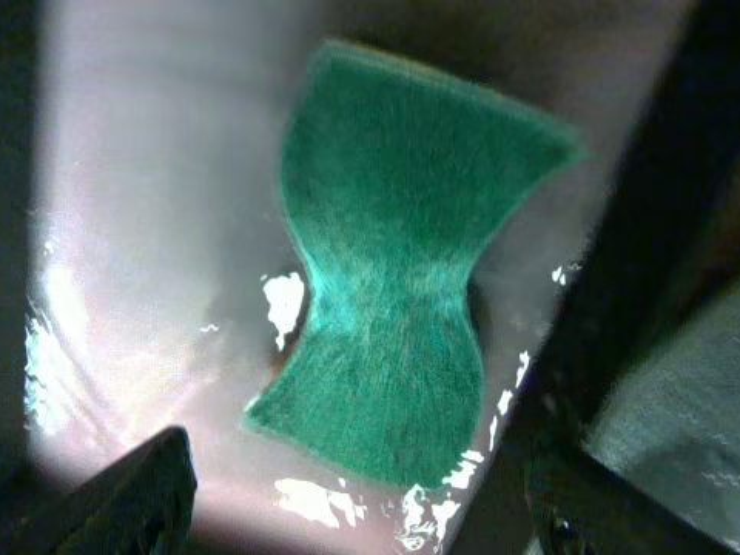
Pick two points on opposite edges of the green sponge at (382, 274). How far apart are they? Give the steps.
True size ~ 11.1 cm
Edges: (316, 454), (454, 79)
Size in pixels = sqrt((454 - 316)**2 + (454 - 79)**2) = 400 px
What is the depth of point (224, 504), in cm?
20.4
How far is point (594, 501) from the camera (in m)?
0.07
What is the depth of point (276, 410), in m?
0.15
